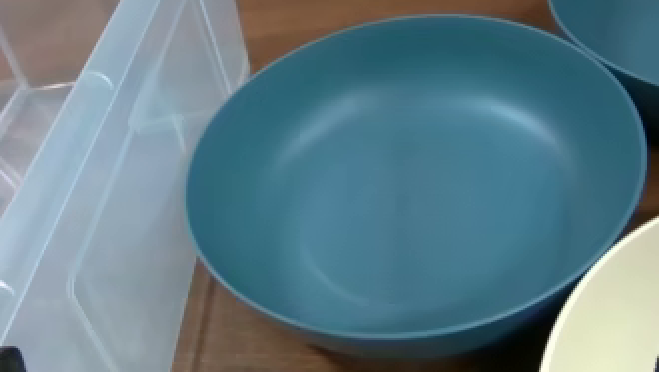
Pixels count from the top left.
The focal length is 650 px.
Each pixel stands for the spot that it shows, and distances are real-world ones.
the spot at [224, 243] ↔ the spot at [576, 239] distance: 0.149 m.
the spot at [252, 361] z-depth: 0.280 m.
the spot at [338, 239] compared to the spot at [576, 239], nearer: The spot at [576, 239].
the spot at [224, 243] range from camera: 0.282 m.
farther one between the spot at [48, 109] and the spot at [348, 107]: The spot at [48, 109].
